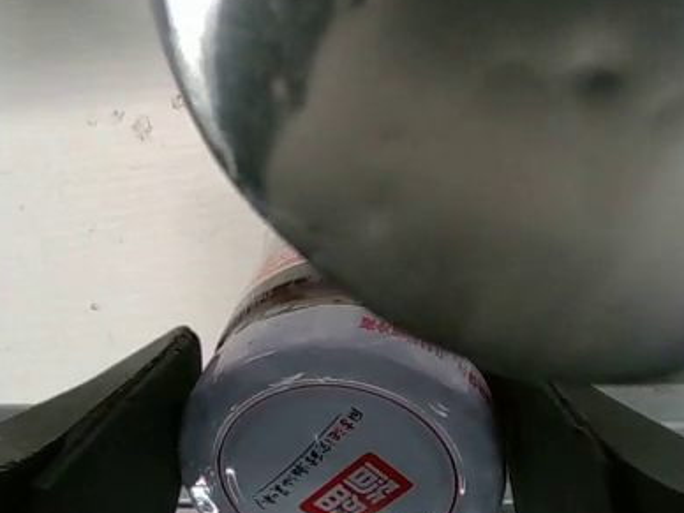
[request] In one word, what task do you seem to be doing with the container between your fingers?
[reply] Grasping
[request] In the actual world, the labelled shaker at (341, 487) is how far from the point at (596, 457)? I need it in cm. Number only.
[reply] 5.1
[request] what's the real distance the point at (242, 44) to the point at (390, 427)
I need it in cm. Number only.
[reply] 8.5
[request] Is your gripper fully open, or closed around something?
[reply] Closed around something
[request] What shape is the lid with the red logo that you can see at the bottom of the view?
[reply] Round and flat
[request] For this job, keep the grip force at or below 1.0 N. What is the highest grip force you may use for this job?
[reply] The highest grip force I may use is 1.0 N.
[request] Roughly how far is the point at (110, 215) from the point at (233, 404) in the actual scene? I need it in cm. Number only.
[reply] 12.2
[request] What's the z-distance of the point at (184, 453) from the camera? I need it in cm. Number only.
[reply] 12.3
